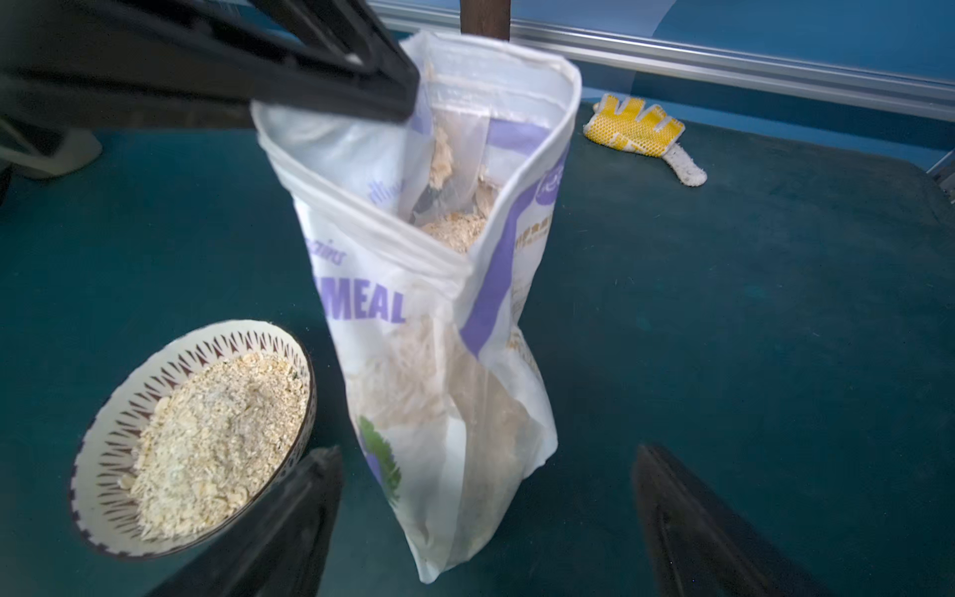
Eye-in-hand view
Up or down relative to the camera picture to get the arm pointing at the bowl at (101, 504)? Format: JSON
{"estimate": "down"}
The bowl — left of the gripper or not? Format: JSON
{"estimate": true}
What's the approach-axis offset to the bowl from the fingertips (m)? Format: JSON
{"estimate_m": 0.039}
